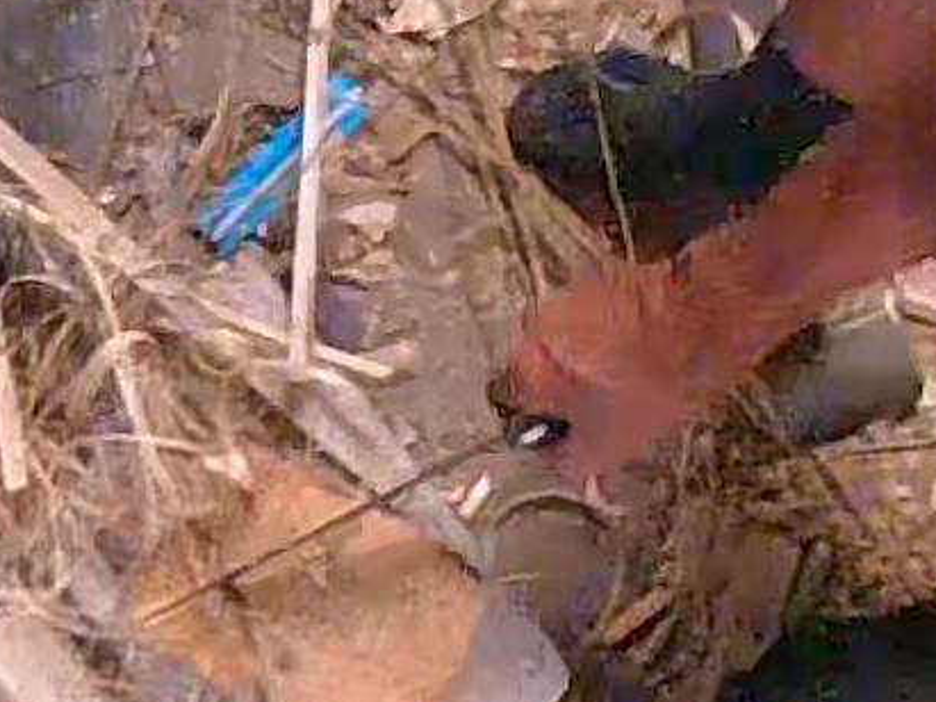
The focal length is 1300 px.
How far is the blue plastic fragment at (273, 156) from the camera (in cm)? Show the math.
Endpoints: (359, 78), (210, 249)
Real span: about 14.7 cm
Span in pixels = sqrt((359 - 210)^2 + (249 - 78)^2) = 227 px
Depth = focal length * real span / span in pixels = 1300 * 14.7 / 227 = 84.2 cm
